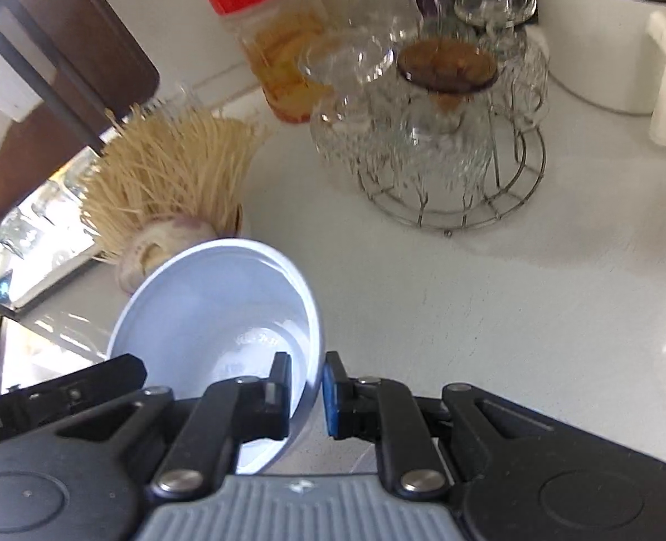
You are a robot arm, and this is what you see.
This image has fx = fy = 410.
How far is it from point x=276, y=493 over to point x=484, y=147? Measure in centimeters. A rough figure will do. 24 centimeters.
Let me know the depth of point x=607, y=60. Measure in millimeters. 261 millimeters.
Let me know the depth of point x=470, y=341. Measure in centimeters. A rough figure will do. 26 centimeters.
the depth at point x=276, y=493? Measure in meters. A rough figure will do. 0.05 meters.
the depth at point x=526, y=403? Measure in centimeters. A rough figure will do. 23 centimeters.
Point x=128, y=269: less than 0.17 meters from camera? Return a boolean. False
